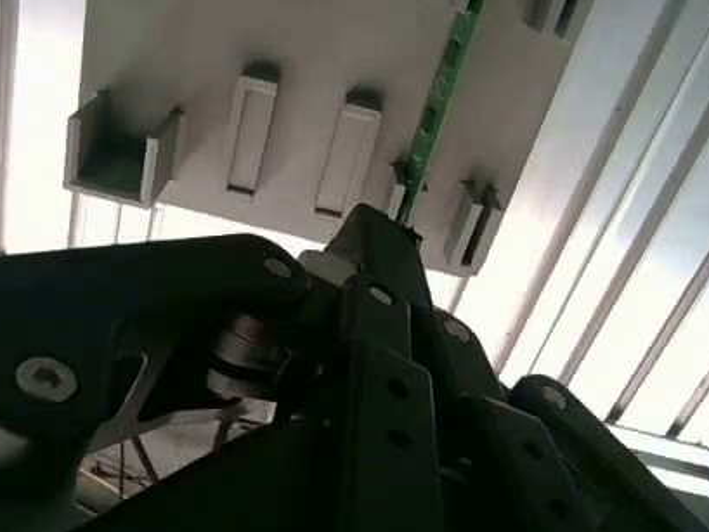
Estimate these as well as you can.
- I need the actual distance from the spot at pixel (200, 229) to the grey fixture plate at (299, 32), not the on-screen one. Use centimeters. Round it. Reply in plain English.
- I get 11 cm.
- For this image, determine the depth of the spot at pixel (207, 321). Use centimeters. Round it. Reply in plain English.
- It's about 10 cm away.
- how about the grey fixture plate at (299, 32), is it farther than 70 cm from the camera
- no
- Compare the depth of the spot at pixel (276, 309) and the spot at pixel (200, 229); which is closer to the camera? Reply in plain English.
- Should be the spot at pixel (276, 309).
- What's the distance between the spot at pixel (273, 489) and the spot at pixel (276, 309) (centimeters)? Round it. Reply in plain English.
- About 4 cm, straight-line.
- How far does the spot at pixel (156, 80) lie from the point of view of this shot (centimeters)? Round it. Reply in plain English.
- 31 cm or so.
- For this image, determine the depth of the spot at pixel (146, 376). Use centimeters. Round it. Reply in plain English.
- About 10 cm from the camera.
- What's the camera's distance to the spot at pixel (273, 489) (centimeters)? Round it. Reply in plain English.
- About 8 cm.
